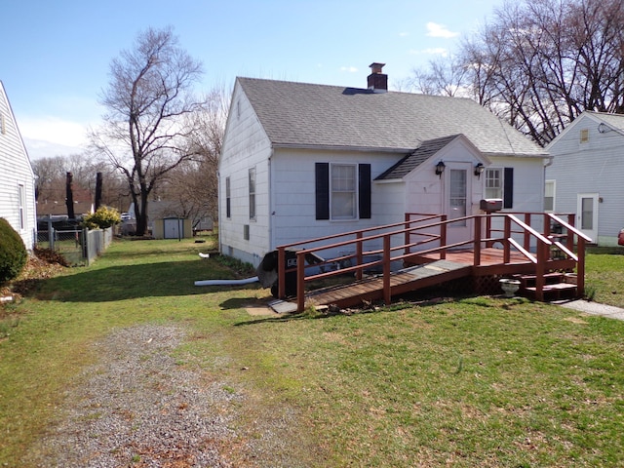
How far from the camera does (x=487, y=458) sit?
3.36 metres

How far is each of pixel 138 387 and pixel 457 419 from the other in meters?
3.11

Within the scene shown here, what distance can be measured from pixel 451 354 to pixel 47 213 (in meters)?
53.5

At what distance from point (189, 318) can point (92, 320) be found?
1660 millimetres

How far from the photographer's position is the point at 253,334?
21.9 ft

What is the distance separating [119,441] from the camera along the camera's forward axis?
3.66m

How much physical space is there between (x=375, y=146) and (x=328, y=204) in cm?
196

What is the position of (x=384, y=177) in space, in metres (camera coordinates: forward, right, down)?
(12.06, 1.88, -1.45)

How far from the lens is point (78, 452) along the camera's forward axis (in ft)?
11.4

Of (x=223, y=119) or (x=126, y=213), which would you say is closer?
(x=223, y=119)

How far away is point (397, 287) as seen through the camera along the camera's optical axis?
831 cm

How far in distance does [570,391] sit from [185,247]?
69.3 ft

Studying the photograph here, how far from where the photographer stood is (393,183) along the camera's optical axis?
11758mm

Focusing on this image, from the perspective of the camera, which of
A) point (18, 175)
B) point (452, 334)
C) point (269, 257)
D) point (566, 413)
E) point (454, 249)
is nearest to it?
point (566, 413)

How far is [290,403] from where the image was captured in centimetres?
431

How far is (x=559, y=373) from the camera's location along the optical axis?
4.81m

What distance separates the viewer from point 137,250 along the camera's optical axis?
22.0m

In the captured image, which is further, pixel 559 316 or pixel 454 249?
pixel 454 249

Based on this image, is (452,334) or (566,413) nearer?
(566,413)

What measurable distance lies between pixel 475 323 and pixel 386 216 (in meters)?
5.68

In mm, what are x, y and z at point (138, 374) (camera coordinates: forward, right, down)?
(5129, -1905, 1551)

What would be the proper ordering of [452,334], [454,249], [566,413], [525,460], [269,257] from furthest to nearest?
[454,249] → [269,257] → [452,334] → [566,413] → [525,460]

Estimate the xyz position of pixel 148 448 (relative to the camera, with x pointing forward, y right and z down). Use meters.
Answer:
(3.54, -1.24, 1.63)
